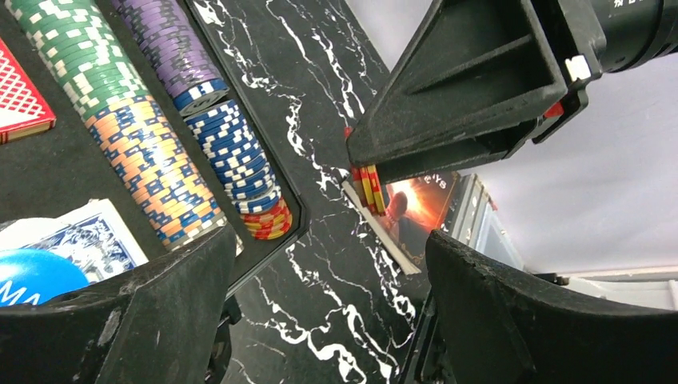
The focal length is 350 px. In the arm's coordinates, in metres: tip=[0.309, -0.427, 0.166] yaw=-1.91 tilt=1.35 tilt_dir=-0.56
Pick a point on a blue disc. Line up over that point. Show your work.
Blue disc: pixel (38, 275)
Where the gripper would land: (186, 274)
Gap right in the image ≈ -0.088 m
Gap up in the image ≈ -0.018 m
Image right, in the arm's axes = (cos(yaw), sin(yaw)) = (cos(-1.91), sin(-1.91)) = (-0.333, -0.943)
Image up, in the arm's axes = (-sin(yaw), cos(yaw)) = (0.943, -0.333)
Move = gap right * image right + gap up * image up = -0.088 * (-0.333, -0.943) + (-0.018) * (0.943, -0.333) = (0.012, 0.089) m
Target = tip + move = (0.309, -0.427) + (0.012, 0.089) = (0.321, -0.338) m
Distance to move = sqrt(0.012^2 + 0.089^2) = 0.090 m
Lined up before moving (within 0.02 m)? 0.090 >= 0.02, so no
